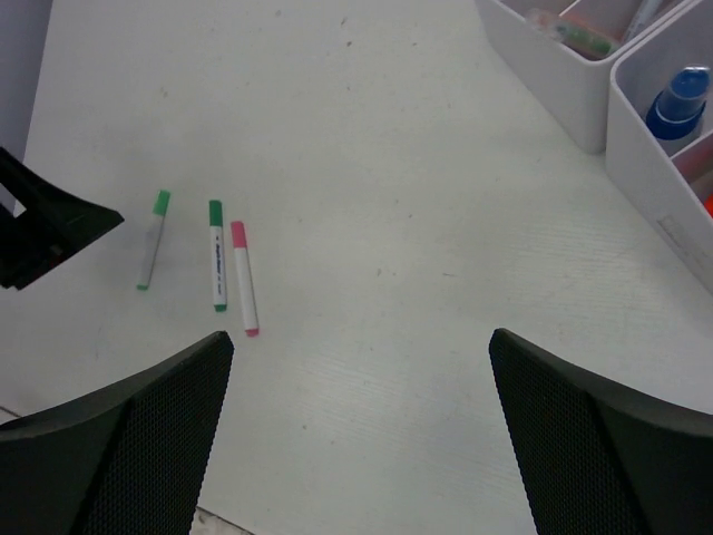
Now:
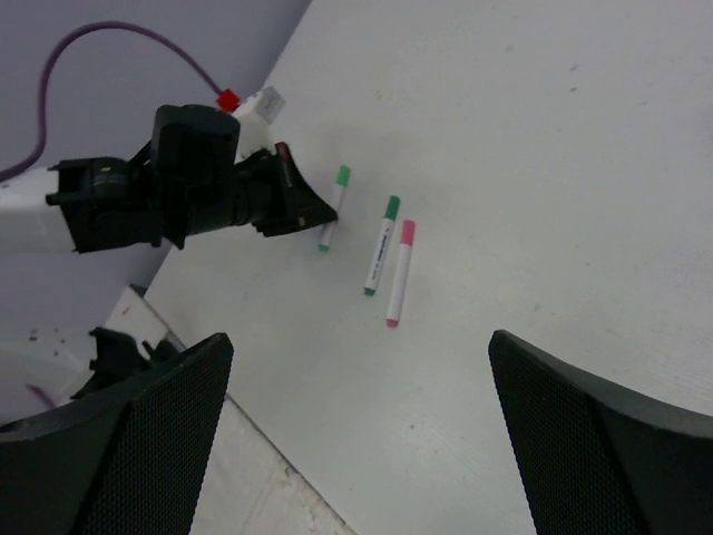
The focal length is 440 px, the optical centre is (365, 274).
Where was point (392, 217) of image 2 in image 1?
[219, 223]
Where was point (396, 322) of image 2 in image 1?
[256, 331]
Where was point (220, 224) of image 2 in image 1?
moved
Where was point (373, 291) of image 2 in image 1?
[224, 306]
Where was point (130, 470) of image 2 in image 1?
on the gripper
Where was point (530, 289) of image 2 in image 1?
[368, 256]
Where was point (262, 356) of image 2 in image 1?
hidden
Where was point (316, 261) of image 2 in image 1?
[158, 292]
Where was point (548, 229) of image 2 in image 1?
[366, 191]
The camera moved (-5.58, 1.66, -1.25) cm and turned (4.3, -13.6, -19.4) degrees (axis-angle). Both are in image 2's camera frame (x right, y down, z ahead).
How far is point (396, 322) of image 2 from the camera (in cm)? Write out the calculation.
Same point in image 1: (256, 331)
Lens distortion: small
Corrected for the turn = (256, 331) rotated by (-4.3, 13.6, 19.4) degrees = (342, 341)
Disparity in x = 342 - 396 = -54 px
Pixels from centre = 342 - 365 = -23 px
Depth = (focal length × move right - pixels from centre × move ahead) / disparity = (440 × (-5.58) - (-23) × (-1.25)) / (-54) = (-2455.2 - 28.75) / (-54) = -2483.95 / (-54) = 46.0 cm
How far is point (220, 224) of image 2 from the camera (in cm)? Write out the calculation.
Same point in image 1: it moved, so can't triangulate
Depth by eye ≈ 43.7 cm
